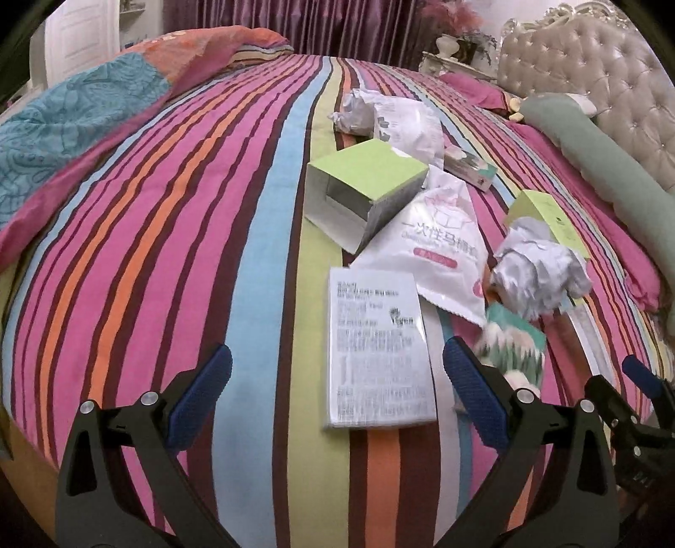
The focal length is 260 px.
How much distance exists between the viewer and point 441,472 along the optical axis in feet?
0.332

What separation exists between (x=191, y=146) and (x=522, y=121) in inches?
38.48

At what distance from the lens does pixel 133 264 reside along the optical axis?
15.1 cm

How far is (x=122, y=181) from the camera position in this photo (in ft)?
0.684

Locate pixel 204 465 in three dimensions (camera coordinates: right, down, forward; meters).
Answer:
(-0.067, 0.097, 0.092)

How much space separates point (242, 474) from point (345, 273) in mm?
118

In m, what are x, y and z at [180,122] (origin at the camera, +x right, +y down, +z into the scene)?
(-0.246, -0.239, 0.302)

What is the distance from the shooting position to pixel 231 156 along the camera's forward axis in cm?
24.5

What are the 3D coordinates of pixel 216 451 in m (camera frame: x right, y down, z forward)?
(-0.061, 0.090, 0.098)

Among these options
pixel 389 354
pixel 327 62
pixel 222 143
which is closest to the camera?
pixel 389 354

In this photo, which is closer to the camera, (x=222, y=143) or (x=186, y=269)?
(x=186, y=269)

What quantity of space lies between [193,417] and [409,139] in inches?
10.76

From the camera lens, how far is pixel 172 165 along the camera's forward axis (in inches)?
9.03

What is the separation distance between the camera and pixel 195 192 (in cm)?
20.4

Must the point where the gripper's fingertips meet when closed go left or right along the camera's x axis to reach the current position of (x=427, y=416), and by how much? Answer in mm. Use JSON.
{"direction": "right", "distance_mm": 38}

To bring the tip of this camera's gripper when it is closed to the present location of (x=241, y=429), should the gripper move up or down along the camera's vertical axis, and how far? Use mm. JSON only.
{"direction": "down", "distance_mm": 43}

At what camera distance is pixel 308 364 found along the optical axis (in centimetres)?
13.2

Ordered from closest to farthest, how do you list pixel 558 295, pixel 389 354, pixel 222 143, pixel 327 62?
pixel 389 354, pixel 558 295, pixel 222 143, pixel 327 62

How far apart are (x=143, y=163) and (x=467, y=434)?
401 millimetres

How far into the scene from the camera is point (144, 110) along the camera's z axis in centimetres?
30.3

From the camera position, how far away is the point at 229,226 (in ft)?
0.601

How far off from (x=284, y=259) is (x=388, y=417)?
0.119m

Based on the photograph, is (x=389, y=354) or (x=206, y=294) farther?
(x=206, y=294)

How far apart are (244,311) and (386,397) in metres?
0.093

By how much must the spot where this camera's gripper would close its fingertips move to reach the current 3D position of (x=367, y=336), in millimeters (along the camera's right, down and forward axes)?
(14, -7, -17)

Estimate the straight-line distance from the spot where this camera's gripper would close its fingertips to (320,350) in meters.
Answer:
0.013

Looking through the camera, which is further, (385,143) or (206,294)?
(385,143)
